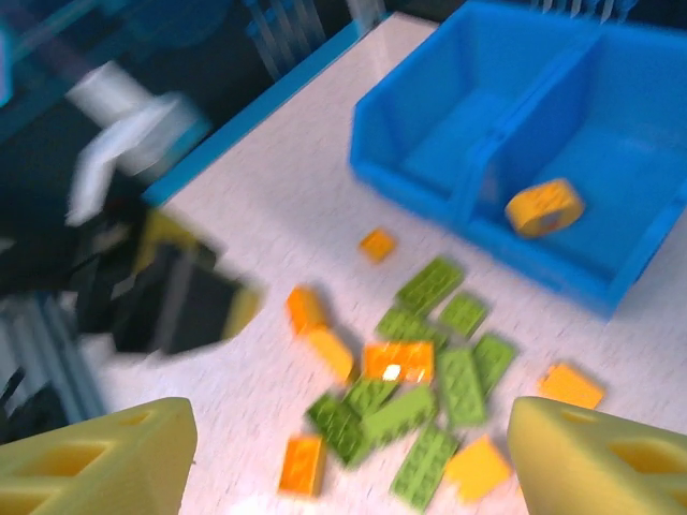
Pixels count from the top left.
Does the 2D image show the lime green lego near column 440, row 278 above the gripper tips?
Yes.

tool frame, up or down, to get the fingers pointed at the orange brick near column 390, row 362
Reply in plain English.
For pointing at the orange brick near column 390, row 362, the required vertical shift in the tool frame is down.

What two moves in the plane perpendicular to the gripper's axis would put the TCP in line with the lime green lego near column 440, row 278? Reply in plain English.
The in-plane displacement from the gripper axis to the lime green lego near column 440, row 278 amounts to 9.2 cm right and 12.8 cm down.

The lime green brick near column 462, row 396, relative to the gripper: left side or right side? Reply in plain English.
Aligning the TCP with the lime green brick near column 462, row 396 requires a shift to the right.

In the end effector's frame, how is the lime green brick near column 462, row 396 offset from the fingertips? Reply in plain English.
Using the gripper's own axes, the move from the fingertips to the lime green brick near column 462, row 396 is 9.7 cm right, 18.6 cm down and 19.9 cm forward.

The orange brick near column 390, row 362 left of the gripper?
No.

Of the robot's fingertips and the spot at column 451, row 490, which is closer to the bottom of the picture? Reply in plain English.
The spot at column 451, row 490 is nearer the bottom of the picture than the robot's fingertips.

